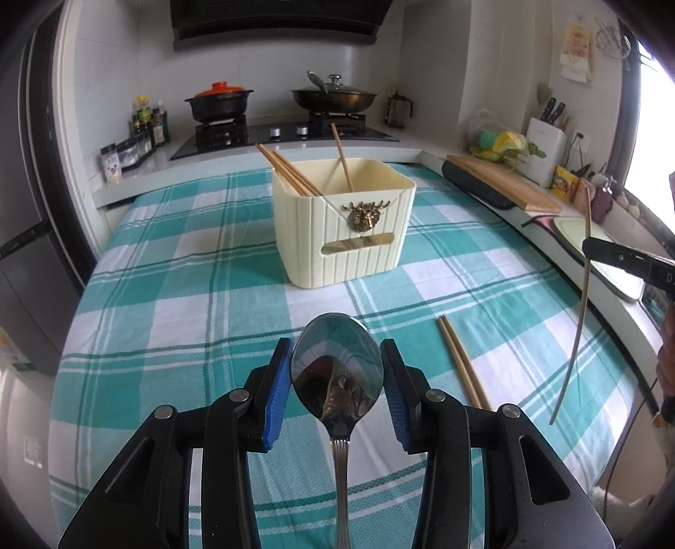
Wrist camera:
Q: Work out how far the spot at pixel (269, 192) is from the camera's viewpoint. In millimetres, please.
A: Roughly 543 millimetres.
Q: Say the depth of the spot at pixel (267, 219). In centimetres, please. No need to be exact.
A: 45 centimetres or so.
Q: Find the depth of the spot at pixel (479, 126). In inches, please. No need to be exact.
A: Estimated at 30 inches.
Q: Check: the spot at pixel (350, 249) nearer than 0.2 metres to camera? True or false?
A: false
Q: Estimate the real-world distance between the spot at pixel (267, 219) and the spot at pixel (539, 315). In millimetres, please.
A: I get 489 millimetres.
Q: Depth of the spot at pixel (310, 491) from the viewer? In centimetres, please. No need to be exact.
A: About 16 centimetres from the camera.
